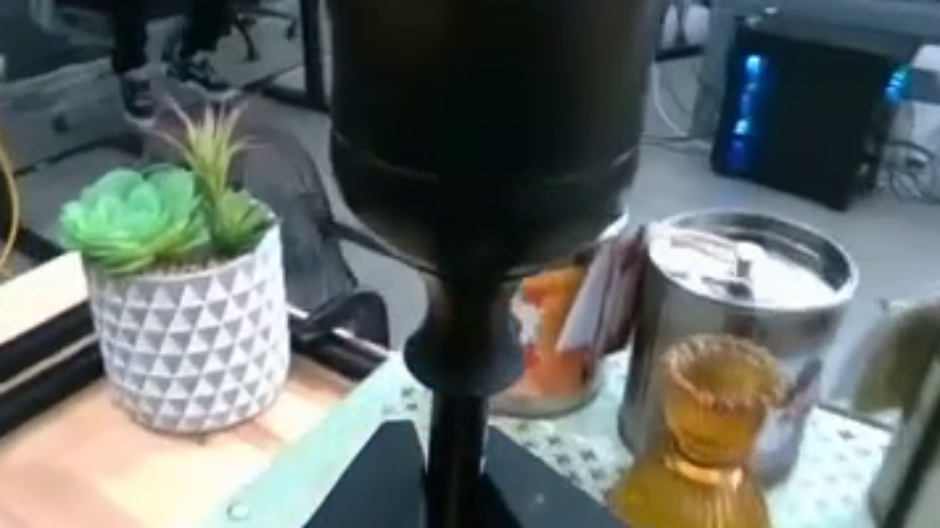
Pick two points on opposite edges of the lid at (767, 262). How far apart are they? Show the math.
True size ≈ 7.6 cm
Edge pixels: (650, 241), (853, 278)
Size in the image = sqrt((853 - 650)^2 + (278 - 241)^2) = 206 px
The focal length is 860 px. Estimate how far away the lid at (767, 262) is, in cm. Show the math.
Distance = focal length * true size / size in the image = 860 * 7.6 / 206 = 31.7 cm
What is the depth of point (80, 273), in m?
0.785
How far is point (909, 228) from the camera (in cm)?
267.6
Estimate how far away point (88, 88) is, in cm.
353.2
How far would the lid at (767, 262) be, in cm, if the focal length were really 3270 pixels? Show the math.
Distance = focal length * true size / size in the image = 3270 * 7.6 / 206 = 120.6 cm
